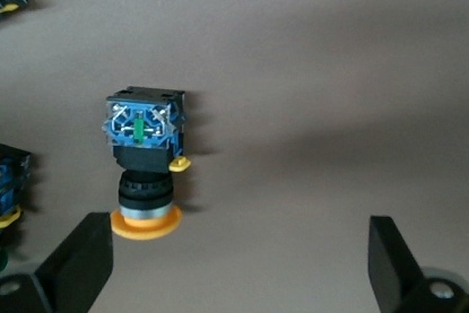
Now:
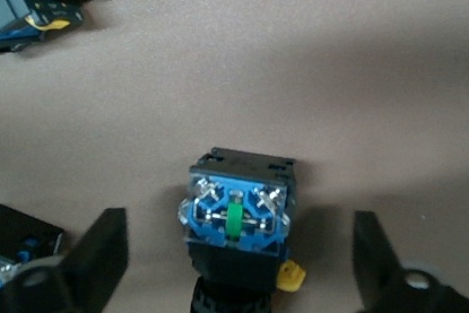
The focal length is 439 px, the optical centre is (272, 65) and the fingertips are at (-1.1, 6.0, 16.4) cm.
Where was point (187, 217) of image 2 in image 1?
[108, 130]
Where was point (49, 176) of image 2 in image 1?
[15, 115]
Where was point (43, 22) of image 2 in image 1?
out of view
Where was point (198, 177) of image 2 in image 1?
[113, 103]
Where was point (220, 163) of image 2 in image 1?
[129, 94]
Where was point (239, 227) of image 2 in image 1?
[142, 134]
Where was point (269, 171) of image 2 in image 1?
[161, 97]
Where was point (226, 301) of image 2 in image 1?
[138, 181]
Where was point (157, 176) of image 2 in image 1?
[93, 110]
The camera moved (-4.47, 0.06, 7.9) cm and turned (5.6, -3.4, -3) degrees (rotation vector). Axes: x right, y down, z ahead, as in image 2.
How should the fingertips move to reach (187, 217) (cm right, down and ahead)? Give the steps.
Match in image 1: (108, 130)
Lens distortion: small
With the camera's turn undone = (108, 130) rotated by (-5.6, 3.4, 3) degrees = (130, 165)
Parallax in x = 130 - 187 = -57 px
Pixels from centre = 130 - 272 = -142 px
Depth = (focal length × move right - pixels from centre × move ahead) / parallax = (439 × (-4.47) - (-142) × 7.9) / (-57) = (-1962.33 - (-1121.8)) / (-57) = -840.53 / (-57) = 14.7 cm
Right of the camera = (x - centre x) × depth / focal length = (187 - 272) × 14.7 / 439 = -2.8 cm
Down from the camera = (y - centre y) × depth / focal length = (217 - 65) × 14.7 / 439 = 5.1 cm
Offset = (right, down, depth) - fingertips = (-2.8, 5.1, 14.7) - (-1.1, 6.0, 16.4) = (-1.7, -0.9, -1.7) cm
Would closing now pinch that exact spot? maybe
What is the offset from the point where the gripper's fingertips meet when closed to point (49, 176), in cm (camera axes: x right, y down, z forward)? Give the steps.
Match in image 1: (15, 115)
Lens distortion: small
With the camera's turn undone = (15, 115) rotated by (-5.6, 3.4, 3) degrees = (42, 144)
Parallax in y = 144 - 176 = -32 px
Pixels from centre = 144 - 65 = 79 px
Depth = (focal length × move down - pixels from centre × move ahead) / parallax = (439 × 0.06 - 79 × 7.9) / (-32) = (26.34 - 624.1) / (-32) = -597.76 / (-32) = 18.7 cm
Right of the camera = (x - centre x) × depth / focal length = (49 - 272) × 18.7 / 439 = -9.5 cm
Down from the camera = (y - centre y) × depth / focal length = (176 - 65) × 18.7 / 439 = 4.7 cm
Offset = (right, down, depth) - fingertips = (-9.5, 4.7, 18.7) - (-1.1, 6.0, 16.4) = (-8.4, -1.3, 2.3) cm
Would closing now pinch that exact spot? no
